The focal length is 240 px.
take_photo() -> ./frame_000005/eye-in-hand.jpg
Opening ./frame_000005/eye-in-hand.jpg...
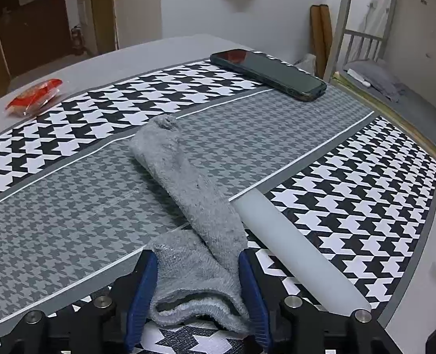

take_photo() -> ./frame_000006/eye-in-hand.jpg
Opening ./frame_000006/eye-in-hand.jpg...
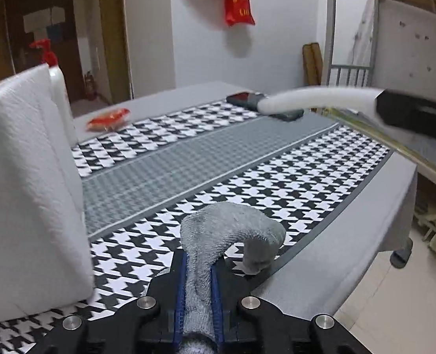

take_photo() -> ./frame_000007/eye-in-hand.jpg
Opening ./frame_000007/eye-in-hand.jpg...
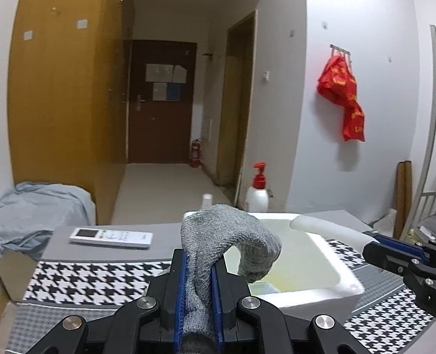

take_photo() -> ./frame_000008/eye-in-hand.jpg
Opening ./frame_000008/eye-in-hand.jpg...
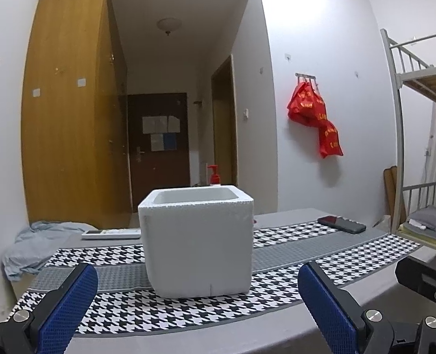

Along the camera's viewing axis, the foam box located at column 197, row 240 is 35.4cm out.
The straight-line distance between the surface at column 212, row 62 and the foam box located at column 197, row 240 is 322.2cm.
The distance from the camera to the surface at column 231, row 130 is 288.7cm.
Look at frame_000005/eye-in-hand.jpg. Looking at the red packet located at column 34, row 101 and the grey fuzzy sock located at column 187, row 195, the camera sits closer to the grey fuzzy sock.
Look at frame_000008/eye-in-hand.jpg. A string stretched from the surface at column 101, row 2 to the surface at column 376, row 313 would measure 212.6cm.
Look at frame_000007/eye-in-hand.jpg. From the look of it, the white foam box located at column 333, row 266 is 22.8cm from the camera.
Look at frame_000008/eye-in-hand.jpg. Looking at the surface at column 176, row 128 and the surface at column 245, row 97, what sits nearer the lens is the surface at column 245, row 97.
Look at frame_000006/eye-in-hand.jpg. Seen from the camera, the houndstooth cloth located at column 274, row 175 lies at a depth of 30.1cm.
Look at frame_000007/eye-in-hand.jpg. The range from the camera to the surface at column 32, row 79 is 102.5cm.
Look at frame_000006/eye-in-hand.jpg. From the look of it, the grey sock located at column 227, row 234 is 11.8cm from the camera.
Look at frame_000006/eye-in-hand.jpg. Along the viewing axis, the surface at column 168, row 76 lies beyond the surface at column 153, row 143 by 109.1cm.
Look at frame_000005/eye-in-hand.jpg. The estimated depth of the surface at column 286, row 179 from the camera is 17.9cm.
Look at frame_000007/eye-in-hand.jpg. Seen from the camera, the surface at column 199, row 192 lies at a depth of 292.1cm.
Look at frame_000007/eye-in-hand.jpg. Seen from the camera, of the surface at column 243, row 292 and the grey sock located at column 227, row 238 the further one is the grey sock located at column 227, row 238.
